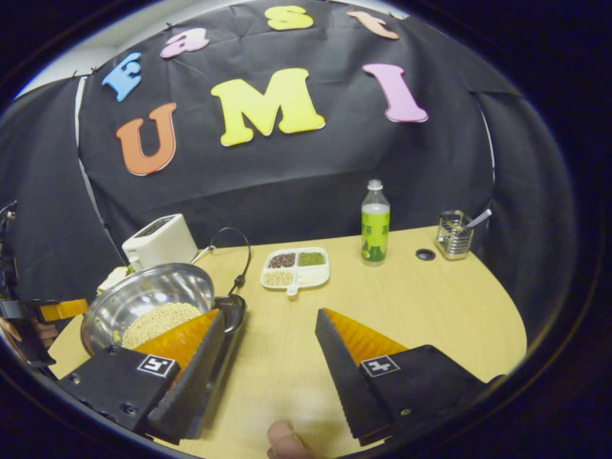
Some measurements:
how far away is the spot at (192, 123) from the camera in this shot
22.0 in

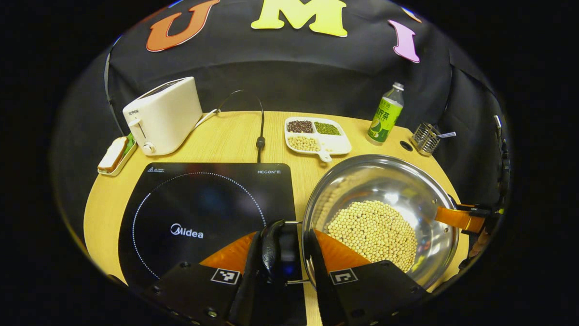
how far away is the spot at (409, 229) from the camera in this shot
6.8 in

